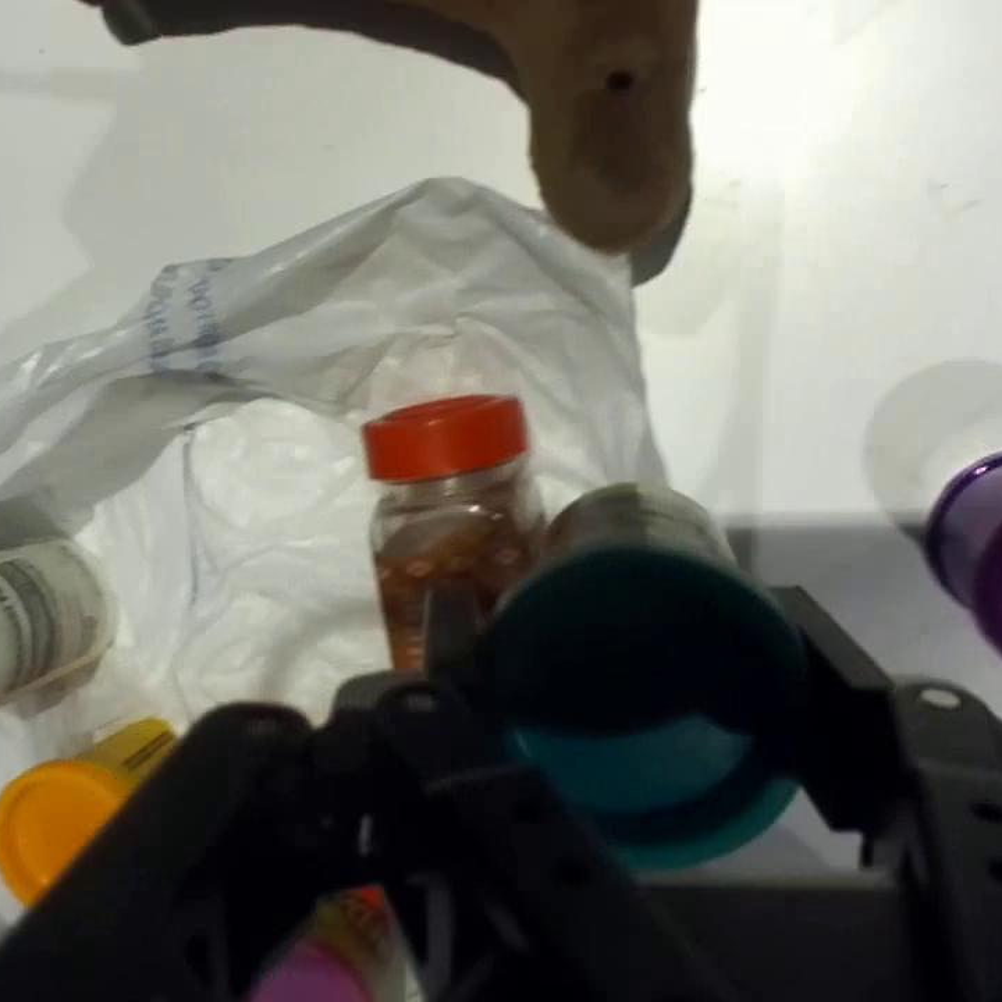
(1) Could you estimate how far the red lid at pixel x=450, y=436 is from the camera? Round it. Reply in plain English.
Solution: The camera is separated from the red lid at pixel x=450, y=436 by 10 inches.
